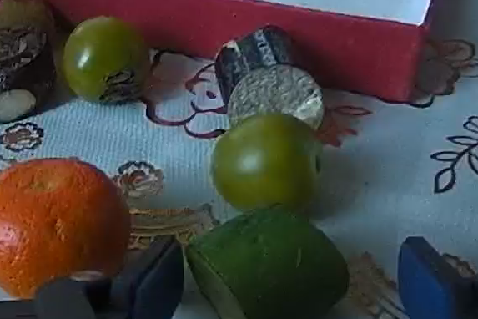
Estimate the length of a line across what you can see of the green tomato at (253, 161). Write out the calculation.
True size ≈ 3.2 cm
Edges: (211, 161), (319, 161)
Size in pixels = 319 - 211 = 108 px
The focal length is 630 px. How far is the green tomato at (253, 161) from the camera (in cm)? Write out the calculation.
Depth = focal length * true size / size in pixels = 630 * 3.2 / 108 = 18.7 cm
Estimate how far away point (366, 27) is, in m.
0.230
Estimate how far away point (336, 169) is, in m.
0.213
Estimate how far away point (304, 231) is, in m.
0.148
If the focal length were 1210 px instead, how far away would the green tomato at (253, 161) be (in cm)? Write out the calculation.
Depth = focal length * true size / size in pixels = 1210 * 3.2 / 108 = 35.9 cm
